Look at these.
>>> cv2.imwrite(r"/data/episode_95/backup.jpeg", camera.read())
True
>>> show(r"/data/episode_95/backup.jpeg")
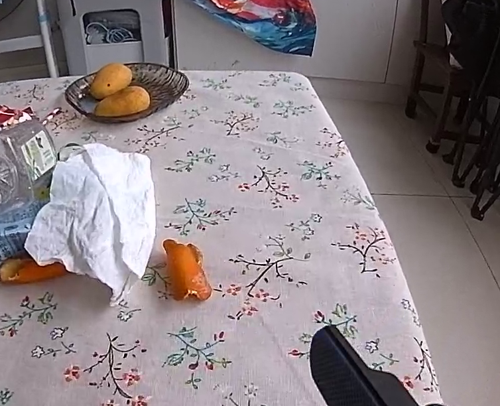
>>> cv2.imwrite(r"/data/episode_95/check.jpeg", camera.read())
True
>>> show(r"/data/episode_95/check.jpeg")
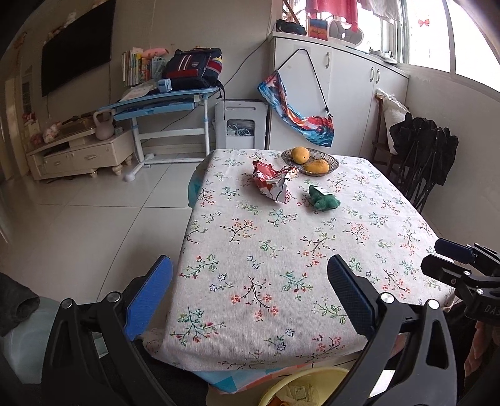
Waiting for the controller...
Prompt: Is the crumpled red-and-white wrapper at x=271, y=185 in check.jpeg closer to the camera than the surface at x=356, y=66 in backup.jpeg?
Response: yes

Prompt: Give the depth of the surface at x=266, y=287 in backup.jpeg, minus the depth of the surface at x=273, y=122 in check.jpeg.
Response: -38.6 inches

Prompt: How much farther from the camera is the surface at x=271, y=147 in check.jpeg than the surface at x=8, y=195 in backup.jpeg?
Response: 45.3 inches

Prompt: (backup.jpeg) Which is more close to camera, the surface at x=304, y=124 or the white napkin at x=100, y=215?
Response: the white napkin at x=100, y=215

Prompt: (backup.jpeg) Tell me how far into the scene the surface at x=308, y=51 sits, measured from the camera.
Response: 51.9 inches

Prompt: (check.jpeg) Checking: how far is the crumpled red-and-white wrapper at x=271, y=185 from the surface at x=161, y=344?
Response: 11.3 inches

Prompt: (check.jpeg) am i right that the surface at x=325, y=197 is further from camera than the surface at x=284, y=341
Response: yes

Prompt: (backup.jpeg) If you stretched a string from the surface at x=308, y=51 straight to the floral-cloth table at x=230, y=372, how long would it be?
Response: 50.1 inches

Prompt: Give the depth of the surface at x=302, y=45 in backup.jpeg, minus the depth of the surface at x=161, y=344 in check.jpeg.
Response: 45.1 inches

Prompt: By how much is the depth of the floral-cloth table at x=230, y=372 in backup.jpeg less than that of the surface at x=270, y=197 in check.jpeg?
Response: 4.7 inches

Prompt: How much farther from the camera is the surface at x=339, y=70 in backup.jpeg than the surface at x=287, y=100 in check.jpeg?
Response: 11.3 inches

